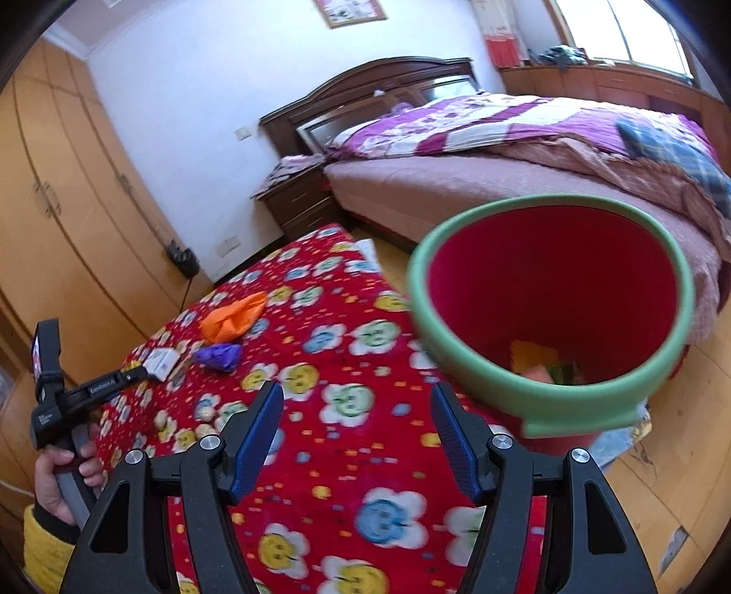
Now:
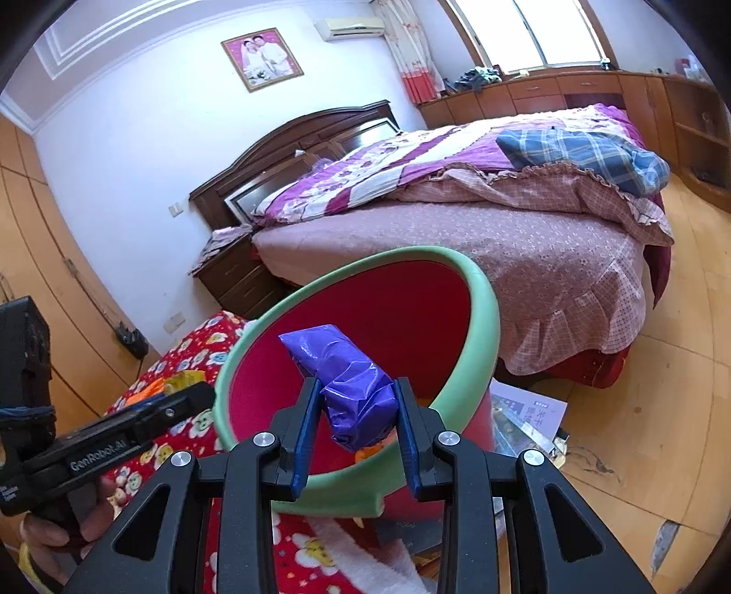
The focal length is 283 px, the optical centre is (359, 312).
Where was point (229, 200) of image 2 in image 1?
[301, 129]
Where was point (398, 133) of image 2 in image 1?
[479, 92]
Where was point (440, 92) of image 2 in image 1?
[523, 61]
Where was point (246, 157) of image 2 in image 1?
[323, 90]
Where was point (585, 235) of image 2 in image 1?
[685, 234]
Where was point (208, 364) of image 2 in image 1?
[350, 272]
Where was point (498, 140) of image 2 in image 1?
[616, 125]
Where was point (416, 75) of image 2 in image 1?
[500, 40]
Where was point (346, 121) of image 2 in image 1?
[427, 71]
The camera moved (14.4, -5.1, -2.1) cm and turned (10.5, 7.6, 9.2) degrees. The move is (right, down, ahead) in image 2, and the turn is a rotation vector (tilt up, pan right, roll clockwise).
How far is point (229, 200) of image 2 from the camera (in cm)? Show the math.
In image 1: (301, 129)
Lens distortion: too large to triangulate
Estimated depth ~ 175.0 cm
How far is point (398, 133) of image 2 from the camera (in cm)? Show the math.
In image 1: (479, 92)
Lens distortion: too large to triangulate
Estimated depth ~ 229.4 cm
